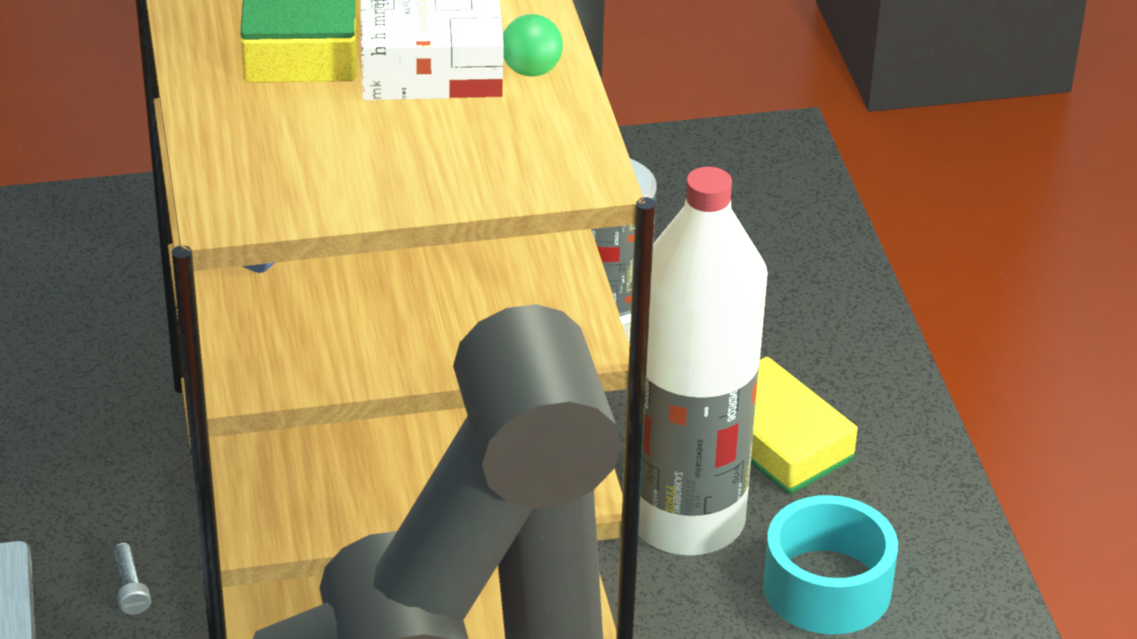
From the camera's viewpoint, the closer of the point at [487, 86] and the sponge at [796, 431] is the point at [487, 86].
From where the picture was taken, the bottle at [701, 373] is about 1.8 m away.
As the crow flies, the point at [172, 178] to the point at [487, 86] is 0.2 m.
